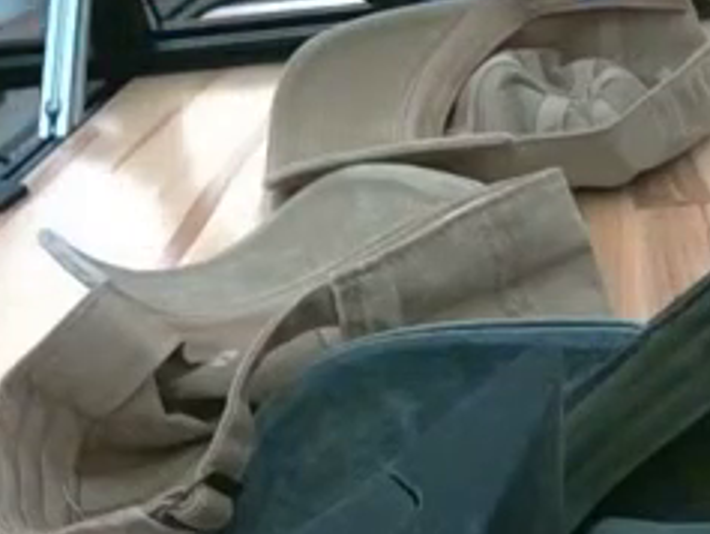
In this picture, how far from the camera is the surface at x=184, y=148?
(A) 0.337 m
(B) 0.642 m
Answer: (B)
In this picture, how far from the camera is the surface at x=468, y=79?
(A) 0.947 m
(B) 0.588 m
Answer: (B)
Order the surface at x=85, y=175 and the surface at x=546, y=400 by distance to the camera: which is closest?
(A) the surface at x=85, y=175
(B) the surface at x=546, y=400
Answer: (B)
Seen from the camera, which is farther off, the surface at x=540, y=505 or the surface at x=238, y=169?
(A) the surface at x=540, y=505
(B) the surface at x=238, y=169
Answer: (B)
Judging from the image, how far is the surface at x=238, y=169 from the surface at x=1, y=121?
(A) 0.688 m
(B) 0.274 m
(C) 0.434 m
Answer: (B)
Can you tell how far the surface at x=1, y=121 is from the camera?
(A) 0.790 m
(B) 1.423 m
Answer: (A)
